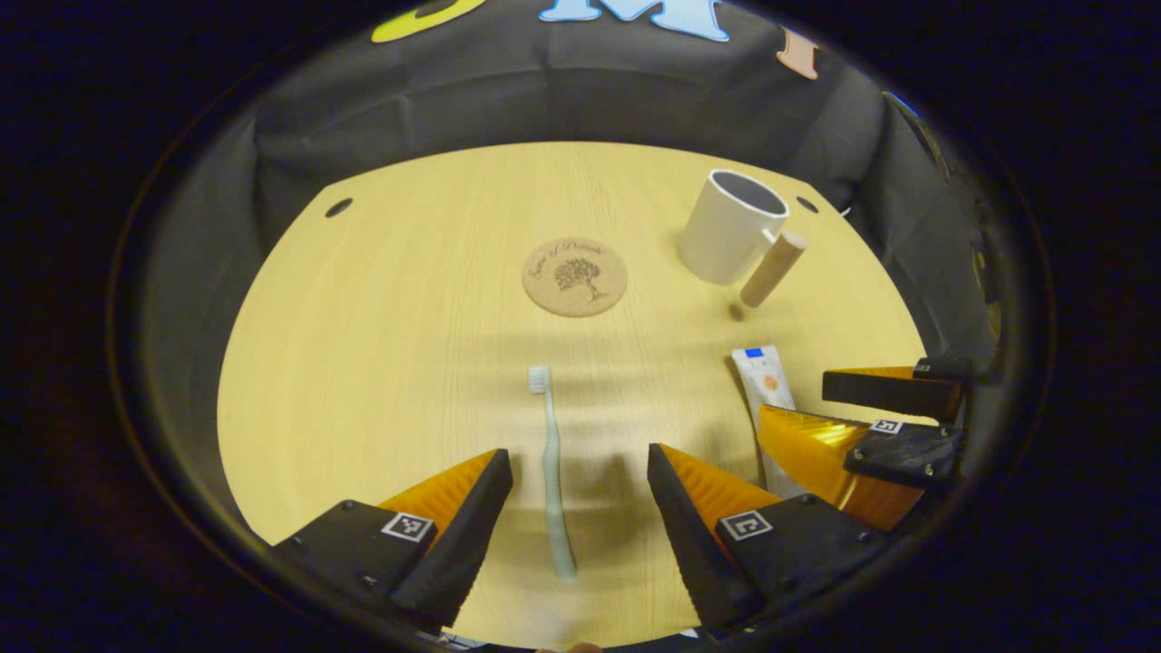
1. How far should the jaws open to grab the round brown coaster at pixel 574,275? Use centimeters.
Roughly 9.5 centimeters.
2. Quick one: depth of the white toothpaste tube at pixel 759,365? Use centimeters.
Roughly 20.8 centimeters.
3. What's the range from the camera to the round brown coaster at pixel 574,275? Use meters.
Roughly 0.260 meters.
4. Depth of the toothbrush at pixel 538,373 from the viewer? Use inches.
Roughly 8.4 inches.
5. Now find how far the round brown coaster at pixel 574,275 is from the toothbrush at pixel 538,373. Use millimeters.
Roughly 108 millimeters.
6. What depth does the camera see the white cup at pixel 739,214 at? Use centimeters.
Roughly 19.8 centimeters.
